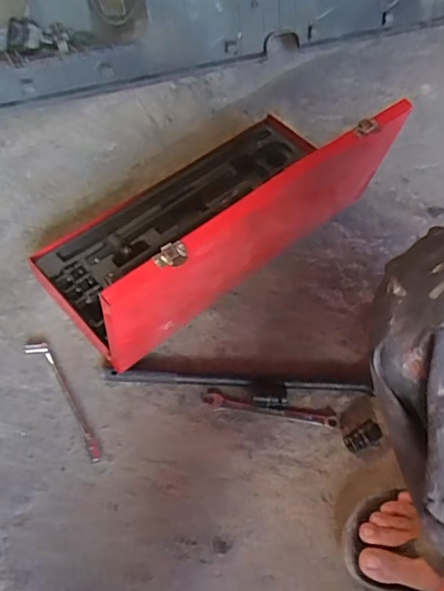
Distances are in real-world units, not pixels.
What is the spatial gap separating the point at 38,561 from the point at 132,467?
0.130 m

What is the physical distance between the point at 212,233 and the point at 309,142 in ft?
1.358

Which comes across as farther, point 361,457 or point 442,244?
point 361,457

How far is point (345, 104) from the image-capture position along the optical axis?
98.0cm

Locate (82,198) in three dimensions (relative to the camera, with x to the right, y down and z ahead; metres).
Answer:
(-0.204, -0.141, 0.815)

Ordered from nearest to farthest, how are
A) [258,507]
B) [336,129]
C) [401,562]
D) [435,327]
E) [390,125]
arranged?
[435,327] < [401,562] < [258,507] < [390,125] < [336,129]

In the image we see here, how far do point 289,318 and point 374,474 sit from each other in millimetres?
224

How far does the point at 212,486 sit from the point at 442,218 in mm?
536

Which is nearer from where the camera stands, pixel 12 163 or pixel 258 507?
pixel 258 507

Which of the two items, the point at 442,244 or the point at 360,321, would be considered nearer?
the point at 442,244

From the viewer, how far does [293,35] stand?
100.1 centimetres

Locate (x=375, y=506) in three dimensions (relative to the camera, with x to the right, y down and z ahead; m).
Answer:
(0.164, 0.226, 0.576)

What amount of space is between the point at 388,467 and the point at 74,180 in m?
0.580

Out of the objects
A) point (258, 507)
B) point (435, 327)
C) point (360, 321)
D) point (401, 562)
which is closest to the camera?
point (435, 327)

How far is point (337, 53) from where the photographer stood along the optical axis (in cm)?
106.1

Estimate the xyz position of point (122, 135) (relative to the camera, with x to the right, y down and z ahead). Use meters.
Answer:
(-0.153, -0.246, 0.863)

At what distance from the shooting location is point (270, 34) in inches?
38.54

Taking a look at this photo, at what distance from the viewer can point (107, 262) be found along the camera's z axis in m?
0.713

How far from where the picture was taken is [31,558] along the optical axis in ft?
1.819

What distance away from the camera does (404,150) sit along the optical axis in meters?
0.912

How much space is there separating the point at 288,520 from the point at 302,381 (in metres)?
0.162

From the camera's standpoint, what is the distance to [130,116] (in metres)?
0.875

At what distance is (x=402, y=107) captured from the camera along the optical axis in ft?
2.174
